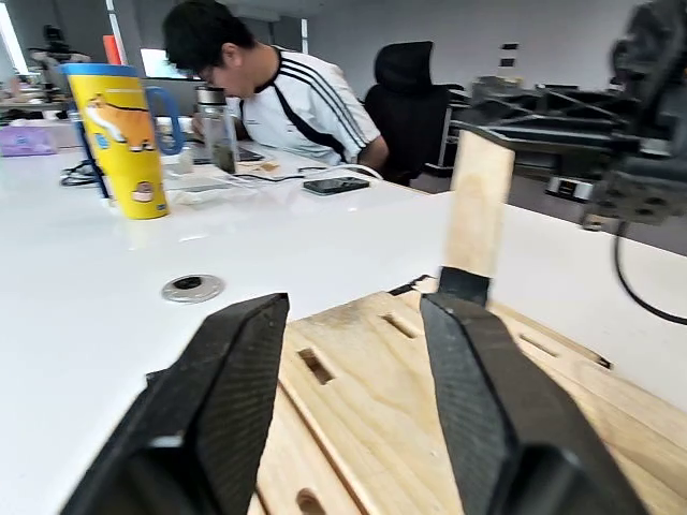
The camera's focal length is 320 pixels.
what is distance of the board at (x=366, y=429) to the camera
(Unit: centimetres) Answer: ~18.1cm
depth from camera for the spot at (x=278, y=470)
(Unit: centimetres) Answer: ~16.3cm
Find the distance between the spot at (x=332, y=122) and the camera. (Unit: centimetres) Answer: ~106.8cm
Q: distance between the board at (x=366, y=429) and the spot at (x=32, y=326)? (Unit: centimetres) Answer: ~30.4cm
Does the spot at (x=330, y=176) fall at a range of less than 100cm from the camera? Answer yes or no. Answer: Yes
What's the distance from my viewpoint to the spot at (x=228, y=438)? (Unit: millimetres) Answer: ~62mm
